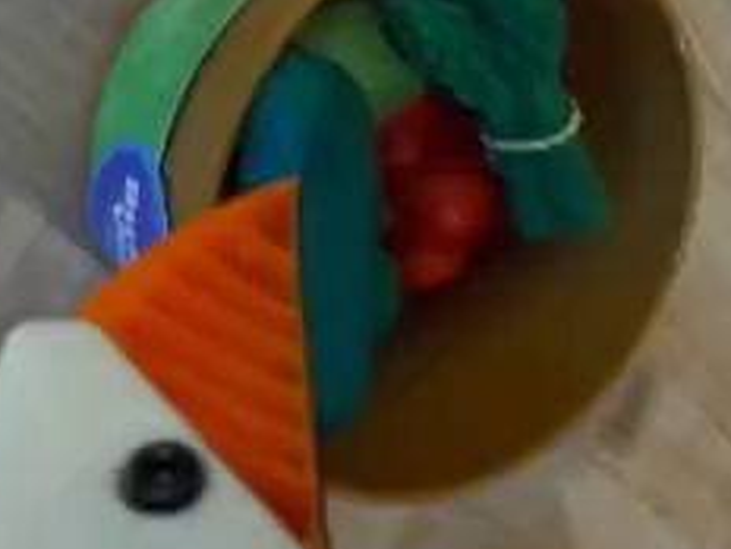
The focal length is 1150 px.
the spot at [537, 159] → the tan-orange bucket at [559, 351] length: 5.7 cm
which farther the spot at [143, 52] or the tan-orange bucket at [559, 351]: The tan-orange bucket at [559, 351]
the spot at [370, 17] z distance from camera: 24.1 cm
